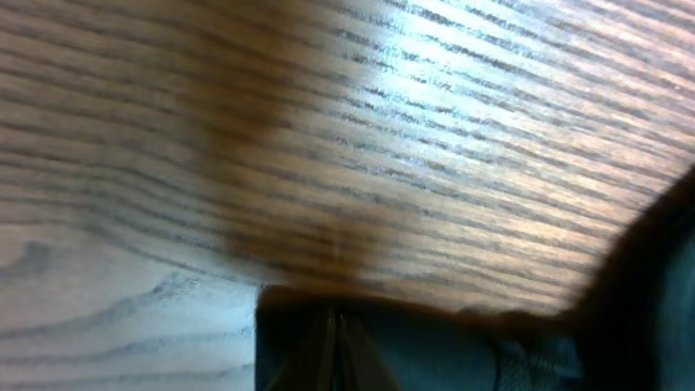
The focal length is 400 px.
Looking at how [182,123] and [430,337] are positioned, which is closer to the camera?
[182,123]

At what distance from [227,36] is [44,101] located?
0.126 ft

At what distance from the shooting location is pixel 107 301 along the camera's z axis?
0.09m

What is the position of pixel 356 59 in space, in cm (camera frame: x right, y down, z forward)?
(0.2, -2.7, 8.0)

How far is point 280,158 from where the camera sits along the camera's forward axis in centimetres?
8.6

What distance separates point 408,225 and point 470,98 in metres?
0.03

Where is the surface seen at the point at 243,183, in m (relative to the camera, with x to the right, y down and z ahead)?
(-0.023, -0.003, 0.087)

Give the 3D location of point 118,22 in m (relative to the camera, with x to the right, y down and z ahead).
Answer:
(-0.043, -0.032, 0.073)

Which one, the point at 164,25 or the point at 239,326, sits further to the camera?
the point at 239,326

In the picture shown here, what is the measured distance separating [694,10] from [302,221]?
0.308 feet

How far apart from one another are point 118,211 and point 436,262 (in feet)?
0.24

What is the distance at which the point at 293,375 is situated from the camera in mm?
63

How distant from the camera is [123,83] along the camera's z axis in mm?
77

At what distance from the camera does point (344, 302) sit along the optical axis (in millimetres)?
101

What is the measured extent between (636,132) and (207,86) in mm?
95

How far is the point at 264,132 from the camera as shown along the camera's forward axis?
8.3 cm

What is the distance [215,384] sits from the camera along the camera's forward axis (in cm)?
10.6

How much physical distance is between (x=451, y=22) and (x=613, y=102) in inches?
1.64

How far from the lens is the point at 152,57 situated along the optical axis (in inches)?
2.97

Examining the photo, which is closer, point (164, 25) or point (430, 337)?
point (164, 25)

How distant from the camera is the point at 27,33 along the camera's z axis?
0.236ft
